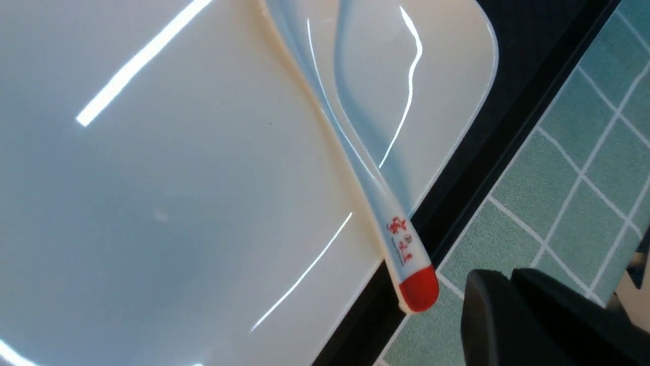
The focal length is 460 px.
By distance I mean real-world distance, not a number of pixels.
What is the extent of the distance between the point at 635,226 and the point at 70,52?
0.294 metres

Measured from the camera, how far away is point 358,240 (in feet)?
0.645

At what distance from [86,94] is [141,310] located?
0.273 feet

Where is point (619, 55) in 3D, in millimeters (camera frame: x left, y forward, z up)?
(-172, 270, 78)

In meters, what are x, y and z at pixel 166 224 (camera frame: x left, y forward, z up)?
(0.062, 0.178, -0.014)

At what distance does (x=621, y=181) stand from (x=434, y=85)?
135 millimetres

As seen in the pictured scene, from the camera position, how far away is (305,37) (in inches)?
7.72

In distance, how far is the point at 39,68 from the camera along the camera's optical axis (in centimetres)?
16.7

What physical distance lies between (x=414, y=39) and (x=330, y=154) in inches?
2.72

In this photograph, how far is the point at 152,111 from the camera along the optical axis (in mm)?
179

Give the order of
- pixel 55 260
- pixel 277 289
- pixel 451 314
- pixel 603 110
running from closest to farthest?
1. pixel 55 260
2. pixel 277 289
3. pixel 451 314
4. pixel 603 110

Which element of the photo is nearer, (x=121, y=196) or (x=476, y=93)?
(x=121, y=196)

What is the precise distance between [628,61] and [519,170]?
0.106 metres

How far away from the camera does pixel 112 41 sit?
0.578 ft

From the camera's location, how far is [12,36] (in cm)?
16.5

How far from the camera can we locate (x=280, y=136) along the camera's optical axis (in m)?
0.194

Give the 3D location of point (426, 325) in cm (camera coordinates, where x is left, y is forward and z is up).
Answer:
(-4.7, 21.7, -6.4)

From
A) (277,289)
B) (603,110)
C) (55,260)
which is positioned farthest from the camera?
(603,110)

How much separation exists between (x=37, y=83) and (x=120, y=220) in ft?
0.189

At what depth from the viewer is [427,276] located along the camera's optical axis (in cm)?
18.7

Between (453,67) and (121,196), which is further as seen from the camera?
(453,67)

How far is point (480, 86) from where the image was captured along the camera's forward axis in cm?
21.4
